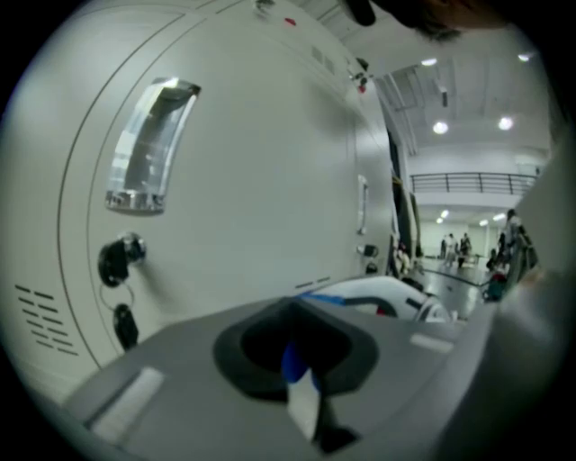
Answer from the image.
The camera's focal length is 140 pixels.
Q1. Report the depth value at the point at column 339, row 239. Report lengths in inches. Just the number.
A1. 7.6

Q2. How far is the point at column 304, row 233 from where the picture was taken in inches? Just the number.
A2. 5.8

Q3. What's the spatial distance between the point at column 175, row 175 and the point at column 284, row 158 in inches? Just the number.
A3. 3.7

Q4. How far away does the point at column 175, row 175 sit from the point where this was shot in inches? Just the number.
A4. 2.8

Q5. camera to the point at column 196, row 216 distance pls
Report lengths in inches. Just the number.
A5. 3.3

